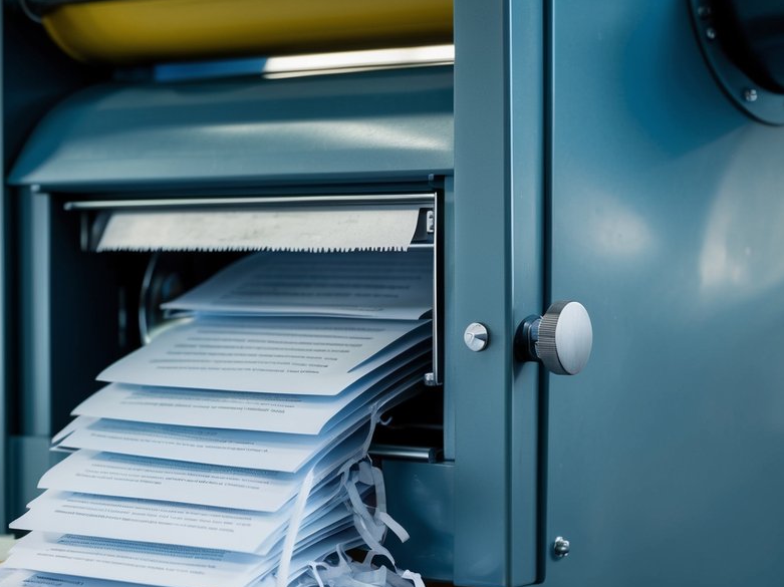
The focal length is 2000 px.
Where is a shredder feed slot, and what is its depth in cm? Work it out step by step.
Pixel: (253, 240)
Edges: (63, 207), (440, 247)
Span in pixels = √((440 − 63)² + (247 − 207)²) = 379 px
Actual span ≈ 27.2 cm
Depth = focal length × actual span / span in pixels = 2000 × 27.2 / 379 = 143.5 cm
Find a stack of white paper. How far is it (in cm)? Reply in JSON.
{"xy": [230, 442], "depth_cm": 133.7}
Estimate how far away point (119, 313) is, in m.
1.58
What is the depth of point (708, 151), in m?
1.45
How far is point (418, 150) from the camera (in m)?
1.31
